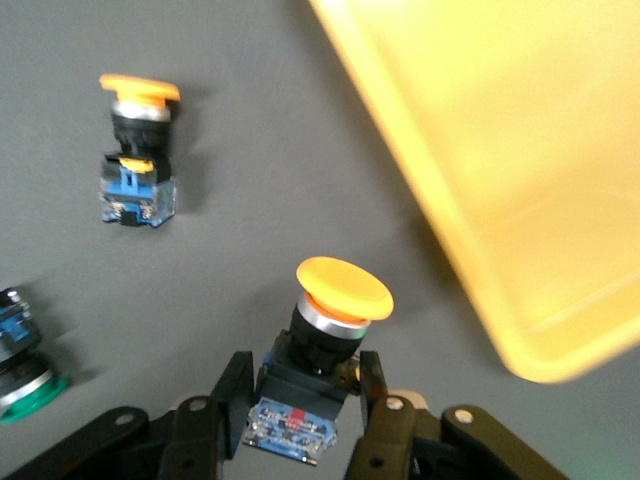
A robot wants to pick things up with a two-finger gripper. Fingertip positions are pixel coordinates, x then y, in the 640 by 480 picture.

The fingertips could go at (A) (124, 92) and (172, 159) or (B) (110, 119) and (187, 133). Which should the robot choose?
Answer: B

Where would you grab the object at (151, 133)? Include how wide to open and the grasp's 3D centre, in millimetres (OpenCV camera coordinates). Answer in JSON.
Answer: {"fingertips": [[102, 147], [190, 160]], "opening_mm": 51, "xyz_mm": [-104, -52, 227]}

